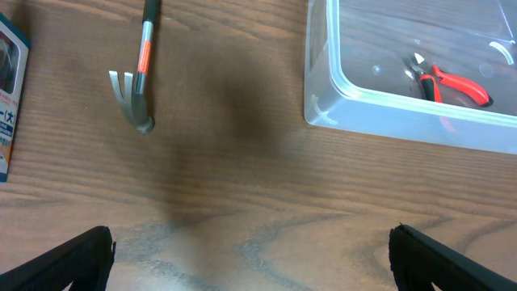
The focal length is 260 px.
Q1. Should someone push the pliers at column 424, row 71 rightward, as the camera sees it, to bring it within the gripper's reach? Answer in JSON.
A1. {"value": "no"}

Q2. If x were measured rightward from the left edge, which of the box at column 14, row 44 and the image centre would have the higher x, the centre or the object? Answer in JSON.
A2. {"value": "the centre"}

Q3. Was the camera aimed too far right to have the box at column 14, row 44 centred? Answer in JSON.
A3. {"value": "yes"}

